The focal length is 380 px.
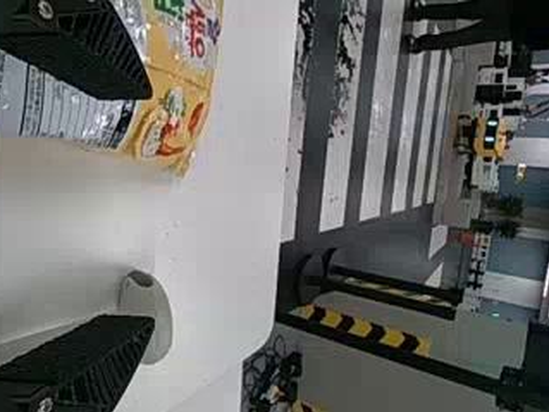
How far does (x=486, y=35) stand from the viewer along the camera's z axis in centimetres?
316.9

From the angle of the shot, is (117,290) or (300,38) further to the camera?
(300,38)

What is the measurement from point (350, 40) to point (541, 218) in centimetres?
1087.1

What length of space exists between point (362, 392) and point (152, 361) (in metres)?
2.177

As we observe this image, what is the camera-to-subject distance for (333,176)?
251.8 centimetres

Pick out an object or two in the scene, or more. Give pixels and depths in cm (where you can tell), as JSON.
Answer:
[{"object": "scanner", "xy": [147, 314]}, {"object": "yellow bag", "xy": [174, 85], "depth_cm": 28.9}]

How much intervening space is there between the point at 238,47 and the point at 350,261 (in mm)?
2745

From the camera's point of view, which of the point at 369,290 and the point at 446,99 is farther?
the point at 446,99

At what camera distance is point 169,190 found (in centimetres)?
39.1

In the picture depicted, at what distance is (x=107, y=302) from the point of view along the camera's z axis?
0.347 metres

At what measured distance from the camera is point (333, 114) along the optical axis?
238.2cm

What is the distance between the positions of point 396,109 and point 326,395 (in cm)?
255.6

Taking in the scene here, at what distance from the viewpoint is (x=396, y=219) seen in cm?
407.1

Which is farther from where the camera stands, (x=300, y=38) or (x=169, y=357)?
(x=300, y=38)

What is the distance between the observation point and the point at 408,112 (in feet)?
12.656

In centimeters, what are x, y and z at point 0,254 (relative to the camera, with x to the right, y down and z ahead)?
(-19.2, 3.4, 27.0)

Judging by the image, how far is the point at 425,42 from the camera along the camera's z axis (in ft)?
11.531

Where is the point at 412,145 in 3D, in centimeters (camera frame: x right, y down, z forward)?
(155.4, -67.9, 413.9)
